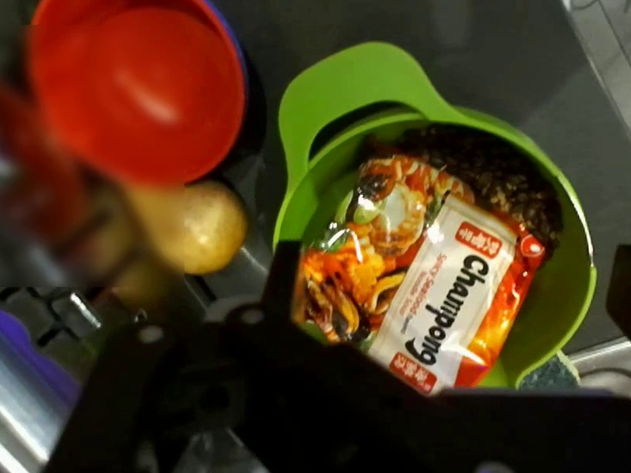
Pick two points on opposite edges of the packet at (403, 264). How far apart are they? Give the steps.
True size ≈ 12.9 cm
Edges: (331, 225), (511, 323)
Apparent size = sqrt((511 - 331)^2 + (323 - 225)^2) = 205 px
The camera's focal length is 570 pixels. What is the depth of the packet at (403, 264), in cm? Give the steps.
Distance = focal length * true size / apparent size = 570 * 12.9 / 205 = 35.9 cm
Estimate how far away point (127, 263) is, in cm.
39.4
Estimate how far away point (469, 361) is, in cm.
34.9
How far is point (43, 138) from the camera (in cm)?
37.2
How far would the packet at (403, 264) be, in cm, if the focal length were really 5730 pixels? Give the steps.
Distance = focal length * true size / apparent size = 5730 * 12.9 / 205 = 360.6 cm
